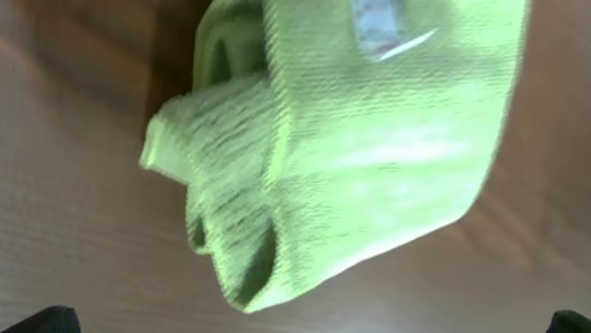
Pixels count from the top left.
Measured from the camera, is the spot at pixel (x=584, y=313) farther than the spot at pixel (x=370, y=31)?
Yes.
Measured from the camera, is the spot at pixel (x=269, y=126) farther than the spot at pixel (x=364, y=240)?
No.
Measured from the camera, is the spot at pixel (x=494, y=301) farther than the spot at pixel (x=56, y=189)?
Yes.
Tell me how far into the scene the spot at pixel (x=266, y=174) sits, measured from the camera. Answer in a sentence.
The distance between the lens and the spot at pixel (x=266, y=174) is 17.2 cm.
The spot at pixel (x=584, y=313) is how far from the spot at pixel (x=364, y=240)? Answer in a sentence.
The straight-line distance between the spot at pixel (x=364, y=240) and the spot at pixel (x=584, y=313) is 40.1 cm.
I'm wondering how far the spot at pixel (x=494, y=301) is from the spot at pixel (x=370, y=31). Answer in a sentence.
The distance of the spot at pixel (x=370, y=31) from the spot at pixel (x=494, y=301) is about 28.9 cm.
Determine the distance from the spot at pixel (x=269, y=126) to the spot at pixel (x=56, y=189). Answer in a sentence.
Between the spot at pixel (x=269, y=126) and the spot at pixel (x=56, y=189), the distance is 8.2 cm.
